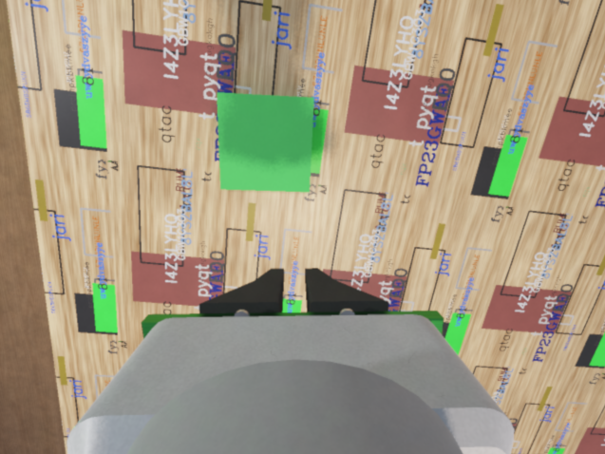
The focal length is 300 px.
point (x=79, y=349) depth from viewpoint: 15.0 in
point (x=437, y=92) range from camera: 12.4 in
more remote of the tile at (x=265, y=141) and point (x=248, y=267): point (x=248, y=267)
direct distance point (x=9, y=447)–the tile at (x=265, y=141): 92.7 in
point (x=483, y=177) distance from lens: 13.5 in
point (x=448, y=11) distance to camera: 11.6 in
